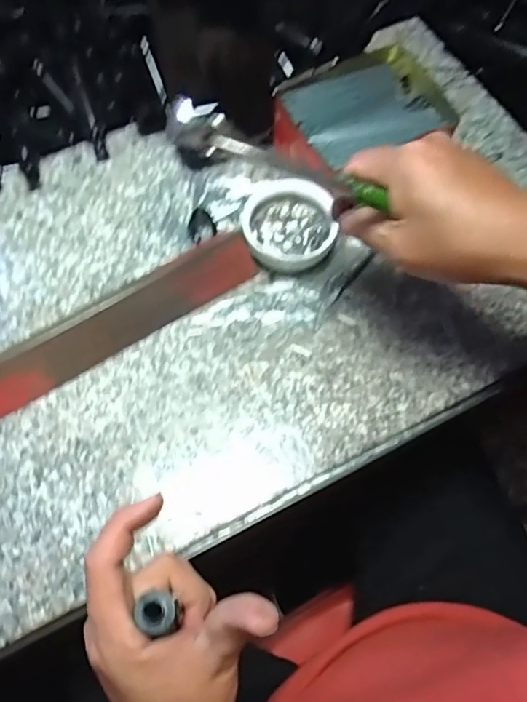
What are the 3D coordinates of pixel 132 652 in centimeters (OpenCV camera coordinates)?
(-5.7, 13.1, 20.7)

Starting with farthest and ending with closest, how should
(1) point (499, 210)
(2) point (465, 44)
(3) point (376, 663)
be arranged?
(2) point (465, 44), (3) point (376, 663), (1) point (499, 210)

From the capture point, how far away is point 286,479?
0.351m

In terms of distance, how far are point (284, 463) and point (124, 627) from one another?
0.169 metres

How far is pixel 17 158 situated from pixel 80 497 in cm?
29.5

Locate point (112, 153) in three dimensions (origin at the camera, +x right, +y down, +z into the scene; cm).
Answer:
(-13.2, -16.4, 48.8)

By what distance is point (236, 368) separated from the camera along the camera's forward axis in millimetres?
391

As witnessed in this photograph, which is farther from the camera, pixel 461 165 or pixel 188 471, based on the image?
pixel 188 471

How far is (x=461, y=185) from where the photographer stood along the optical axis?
0.983ft

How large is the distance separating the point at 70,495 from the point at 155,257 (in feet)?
0.660

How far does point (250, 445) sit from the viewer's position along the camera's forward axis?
361 millimetres

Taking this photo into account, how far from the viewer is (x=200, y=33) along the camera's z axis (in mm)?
589

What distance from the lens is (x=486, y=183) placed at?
11.83 inches

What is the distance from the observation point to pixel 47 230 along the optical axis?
44.6 centimetres

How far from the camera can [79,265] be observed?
0.432 m

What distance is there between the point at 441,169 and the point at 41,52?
366mm

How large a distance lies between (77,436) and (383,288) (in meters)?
0.256

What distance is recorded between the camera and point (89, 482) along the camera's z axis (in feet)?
1.131

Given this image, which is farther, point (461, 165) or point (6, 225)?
point (6, 225)

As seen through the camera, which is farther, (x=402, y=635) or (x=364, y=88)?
(x=364, y=88)

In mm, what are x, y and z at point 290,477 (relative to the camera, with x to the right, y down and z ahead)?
(18, 89, 351)

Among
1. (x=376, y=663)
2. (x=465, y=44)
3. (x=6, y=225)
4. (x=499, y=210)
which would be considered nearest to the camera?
(x=499, y=210)

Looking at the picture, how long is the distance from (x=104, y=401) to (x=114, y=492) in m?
0.068
